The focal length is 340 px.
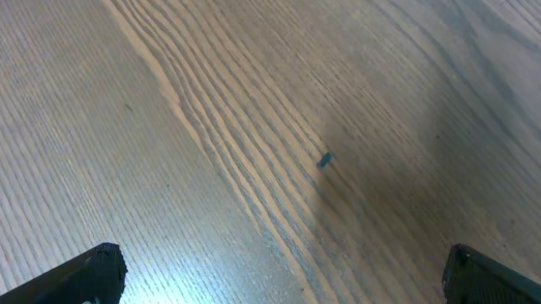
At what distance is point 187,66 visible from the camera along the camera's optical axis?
0.296m

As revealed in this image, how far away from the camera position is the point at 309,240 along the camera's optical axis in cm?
25.2

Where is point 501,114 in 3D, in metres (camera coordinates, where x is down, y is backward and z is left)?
(-0.031, -0.273, -0.192)

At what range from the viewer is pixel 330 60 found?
0.293 metres

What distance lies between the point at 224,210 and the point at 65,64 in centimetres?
19.7

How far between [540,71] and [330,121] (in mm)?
188

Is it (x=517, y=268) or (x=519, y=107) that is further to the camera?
(x=519, y=107)

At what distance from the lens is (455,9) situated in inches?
11.86

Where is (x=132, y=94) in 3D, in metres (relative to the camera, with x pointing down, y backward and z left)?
(-0.050, -0.290, 0.119)

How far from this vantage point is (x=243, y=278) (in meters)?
0.247

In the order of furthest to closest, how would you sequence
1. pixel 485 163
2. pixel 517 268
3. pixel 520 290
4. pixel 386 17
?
pixel 386 17 > pixel 485 163 > pixel 517 268 > pixel 520 290

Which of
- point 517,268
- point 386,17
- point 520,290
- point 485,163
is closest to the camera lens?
point 520,290

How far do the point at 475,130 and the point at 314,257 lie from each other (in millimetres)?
167

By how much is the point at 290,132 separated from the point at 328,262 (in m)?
0.104

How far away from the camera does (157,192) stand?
0.873 ft

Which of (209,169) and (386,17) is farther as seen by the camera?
(386,17)

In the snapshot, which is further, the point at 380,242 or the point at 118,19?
the point at 118,19

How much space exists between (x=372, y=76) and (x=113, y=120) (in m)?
0.224

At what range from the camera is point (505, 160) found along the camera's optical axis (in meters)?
0.262

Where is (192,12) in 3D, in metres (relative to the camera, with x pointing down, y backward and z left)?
(-0.130, -0.311, 0.072)

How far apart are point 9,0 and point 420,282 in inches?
17.31

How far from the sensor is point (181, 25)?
0.308 metres

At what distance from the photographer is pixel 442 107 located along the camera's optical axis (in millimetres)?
277
